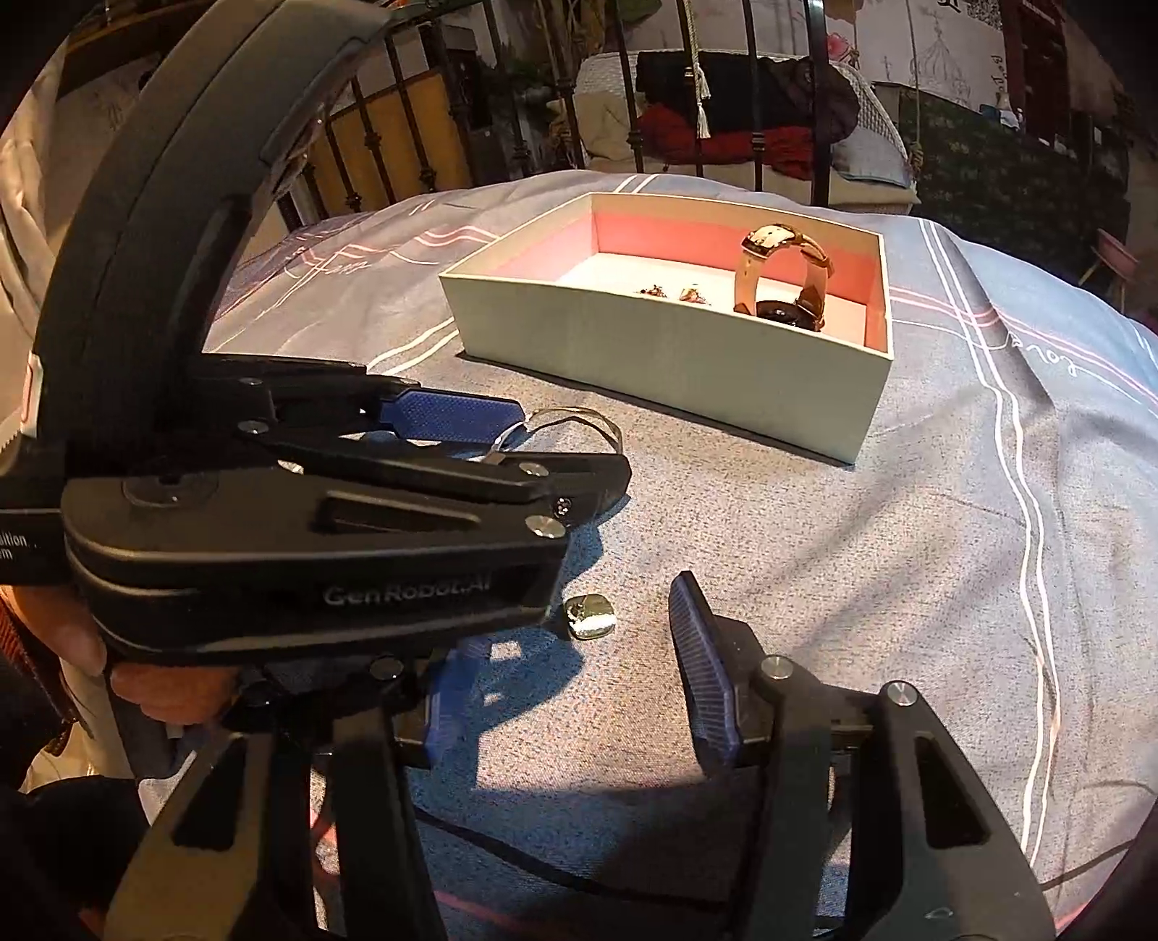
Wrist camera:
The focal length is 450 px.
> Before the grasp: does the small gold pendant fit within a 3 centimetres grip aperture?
Yes.
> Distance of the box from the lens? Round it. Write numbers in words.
Sixteen centimetres.
